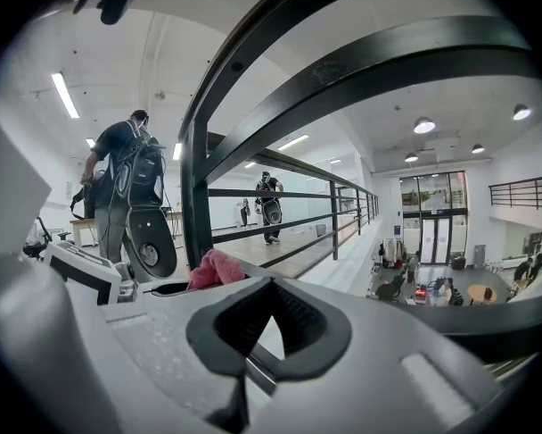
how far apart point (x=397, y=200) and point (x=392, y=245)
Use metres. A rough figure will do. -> 2.0 meters.
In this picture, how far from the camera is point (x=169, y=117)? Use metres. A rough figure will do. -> 2.6 meters.
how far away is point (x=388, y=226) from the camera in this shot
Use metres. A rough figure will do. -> 5.1 meters.
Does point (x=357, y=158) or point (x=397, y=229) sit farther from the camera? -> Point (x=397, y=229).
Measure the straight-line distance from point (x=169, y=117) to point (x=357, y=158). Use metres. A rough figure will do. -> 5.4 meters.
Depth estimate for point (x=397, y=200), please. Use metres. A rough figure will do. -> 4.7 meters.
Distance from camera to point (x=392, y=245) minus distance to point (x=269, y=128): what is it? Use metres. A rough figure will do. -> 4.7 meters.
